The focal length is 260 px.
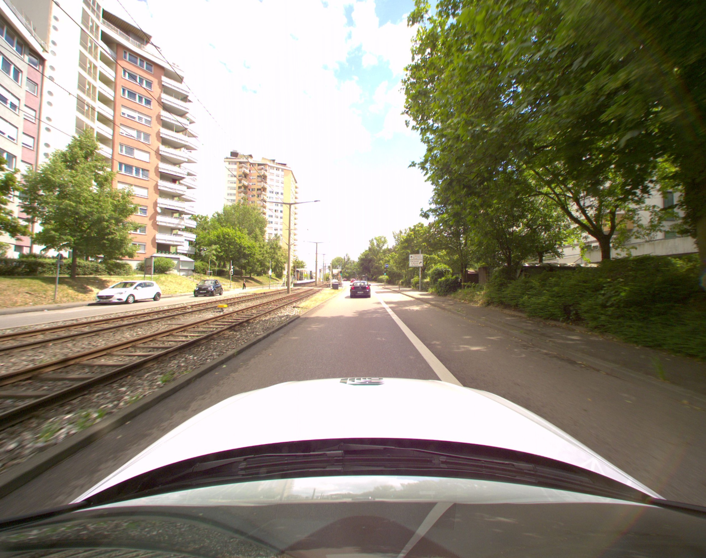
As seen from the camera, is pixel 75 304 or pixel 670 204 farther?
pixel 75 304

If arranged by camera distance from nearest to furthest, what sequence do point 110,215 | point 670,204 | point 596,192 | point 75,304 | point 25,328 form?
point 596,192 < point 670,204 < point 25,328 < point 75,304 < point 110,215

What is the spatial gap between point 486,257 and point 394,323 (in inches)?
263

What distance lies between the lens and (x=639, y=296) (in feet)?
20.6

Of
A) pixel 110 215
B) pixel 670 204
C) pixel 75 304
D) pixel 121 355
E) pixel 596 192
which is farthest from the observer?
pixel 110 215

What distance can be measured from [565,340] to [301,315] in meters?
8.74

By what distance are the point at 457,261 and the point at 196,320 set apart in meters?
14.8

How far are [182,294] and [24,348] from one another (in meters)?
22.6

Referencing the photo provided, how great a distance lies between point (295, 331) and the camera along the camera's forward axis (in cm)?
771

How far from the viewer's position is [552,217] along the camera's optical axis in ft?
52.4

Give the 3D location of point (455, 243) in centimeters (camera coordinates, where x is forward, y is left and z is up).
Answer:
(1813, -666, 231)

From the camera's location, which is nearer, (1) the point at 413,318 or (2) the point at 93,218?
(1) the point at 413,318

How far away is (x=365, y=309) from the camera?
1315 centimetres

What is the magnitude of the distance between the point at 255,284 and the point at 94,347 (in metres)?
49.8

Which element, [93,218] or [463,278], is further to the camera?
[93,218]

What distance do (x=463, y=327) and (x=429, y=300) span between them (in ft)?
26.9

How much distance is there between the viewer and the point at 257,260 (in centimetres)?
5261

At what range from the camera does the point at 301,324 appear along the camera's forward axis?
29.4ft

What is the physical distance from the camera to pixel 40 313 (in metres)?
12.5

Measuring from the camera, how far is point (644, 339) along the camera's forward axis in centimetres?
547

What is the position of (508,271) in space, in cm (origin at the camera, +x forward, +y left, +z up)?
(1195, -681, 28)

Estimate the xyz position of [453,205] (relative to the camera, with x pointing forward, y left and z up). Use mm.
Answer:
(7212, -2619, 1946)

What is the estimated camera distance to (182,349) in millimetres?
5892
